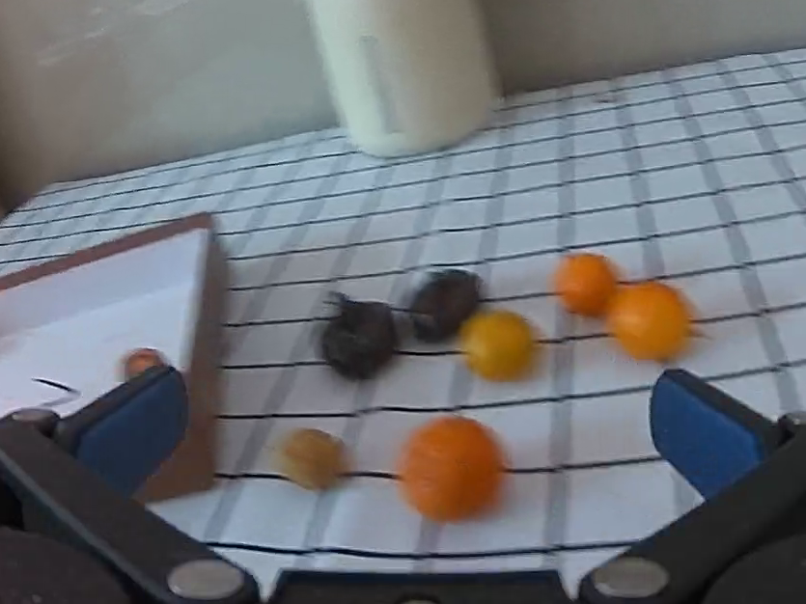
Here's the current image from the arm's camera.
[request] Could you tell me the width of the orange seen at <451, 465> (mm)?
[reply] 37 mm
[request] What's the fruit seen at <494, 339>'s width (mm)?
[reply] 33 mm
[request] Quick one: the fruit seen at <494, 339> or the orange seen at <451, 465>, which is farther out from the camera?
[reply] The fruit
